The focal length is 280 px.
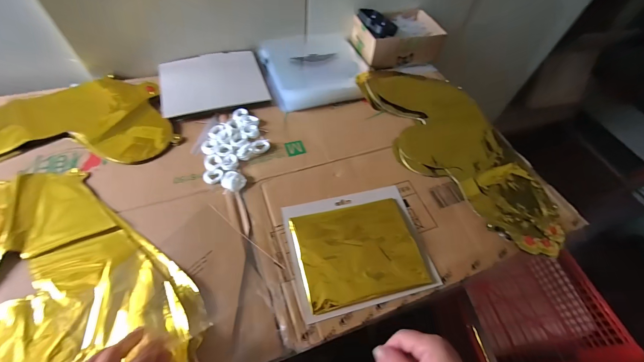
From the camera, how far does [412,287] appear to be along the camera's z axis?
37.2cm

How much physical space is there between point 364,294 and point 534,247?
0.259 meters

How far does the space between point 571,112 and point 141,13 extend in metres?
1.971

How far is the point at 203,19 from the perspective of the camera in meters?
0.610

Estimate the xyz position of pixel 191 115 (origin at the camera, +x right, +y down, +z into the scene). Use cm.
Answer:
(-24.6, -12.4, 51.9)

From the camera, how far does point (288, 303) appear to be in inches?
13.89

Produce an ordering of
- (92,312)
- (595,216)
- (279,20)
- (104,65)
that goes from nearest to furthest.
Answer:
(92,312), (104,65), (279,20), (595,216)

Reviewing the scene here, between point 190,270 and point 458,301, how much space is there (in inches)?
21.04

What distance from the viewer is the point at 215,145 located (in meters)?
0.475

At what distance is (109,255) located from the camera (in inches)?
14.18

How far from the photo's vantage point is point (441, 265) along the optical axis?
1.309 ft

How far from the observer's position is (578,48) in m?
1.282

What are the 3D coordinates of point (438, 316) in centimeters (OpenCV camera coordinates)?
(25.9, 30.1, 61.3)

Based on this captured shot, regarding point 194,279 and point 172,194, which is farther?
point 172,194

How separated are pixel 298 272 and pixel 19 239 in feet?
1.203

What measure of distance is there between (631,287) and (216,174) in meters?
2.115

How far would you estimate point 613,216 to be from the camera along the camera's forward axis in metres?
1.431

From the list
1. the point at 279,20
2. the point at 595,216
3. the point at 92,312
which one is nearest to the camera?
the point at 92,312

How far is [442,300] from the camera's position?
0.608 meters

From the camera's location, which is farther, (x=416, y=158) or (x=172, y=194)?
(x=416, y=158)

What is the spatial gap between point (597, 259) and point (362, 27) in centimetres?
188.6

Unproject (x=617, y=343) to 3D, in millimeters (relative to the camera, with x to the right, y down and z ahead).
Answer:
(689, 380, 642)

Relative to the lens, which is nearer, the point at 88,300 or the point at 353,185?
the point at 88,300
